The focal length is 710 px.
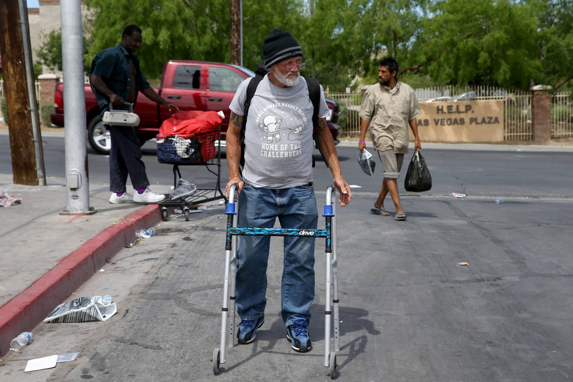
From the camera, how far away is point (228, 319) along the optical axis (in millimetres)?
4197

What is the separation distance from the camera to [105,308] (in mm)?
4924

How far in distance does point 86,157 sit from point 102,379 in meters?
4.70

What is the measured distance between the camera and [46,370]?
3932mm

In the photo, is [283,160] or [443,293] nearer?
[283,160]

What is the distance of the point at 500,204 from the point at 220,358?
23.9ft

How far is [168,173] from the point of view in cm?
1297

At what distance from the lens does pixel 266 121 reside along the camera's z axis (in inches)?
160

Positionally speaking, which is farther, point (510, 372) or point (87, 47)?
point (87, 47)

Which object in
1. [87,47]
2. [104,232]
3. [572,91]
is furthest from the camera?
[87,47]

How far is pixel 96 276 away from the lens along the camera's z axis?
5.96m

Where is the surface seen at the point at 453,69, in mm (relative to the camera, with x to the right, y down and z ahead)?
(6891, -5027, 29139)

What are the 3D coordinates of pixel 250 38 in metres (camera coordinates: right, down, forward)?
(-1.59, -6.73, 31.23)

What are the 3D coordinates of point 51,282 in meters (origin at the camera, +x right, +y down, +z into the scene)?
(-1.70, 0.66, 5.13)

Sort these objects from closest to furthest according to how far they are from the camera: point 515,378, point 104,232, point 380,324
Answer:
point 515,378 → point 380,324 → point 104,232

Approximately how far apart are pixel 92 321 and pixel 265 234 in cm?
172

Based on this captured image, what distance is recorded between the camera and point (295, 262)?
13.8ft

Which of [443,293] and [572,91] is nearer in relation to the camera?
[443,293]

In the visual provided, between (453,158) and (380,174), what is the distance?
430cm

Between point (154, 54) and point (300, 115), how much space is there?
88.9 ft

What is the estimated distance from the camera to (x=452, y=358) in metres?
4.06

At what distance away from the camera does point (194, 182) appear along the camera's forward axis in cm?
1173

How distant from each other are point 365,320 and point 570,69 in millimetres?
28933
